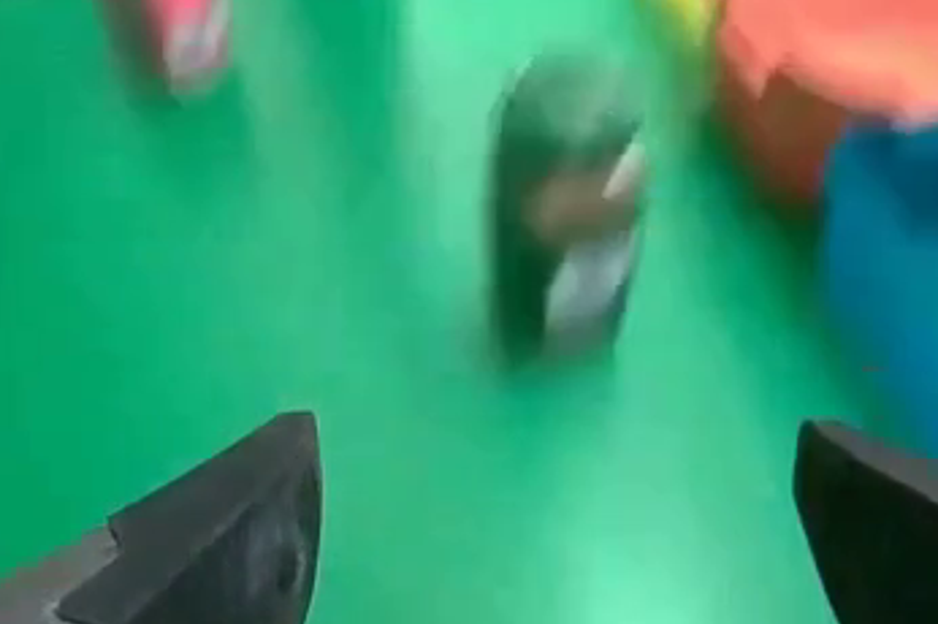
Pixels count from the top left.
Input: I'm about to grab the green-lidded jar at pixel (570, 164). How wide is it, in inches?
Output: Approximately 2.0 inches.
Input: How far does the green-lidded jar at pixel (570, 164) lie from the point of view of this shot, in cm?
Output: 27.2 centimetres, roughly.
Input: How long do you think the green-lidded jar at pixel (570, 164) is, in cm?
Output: Approximately 10.7 centimetres.
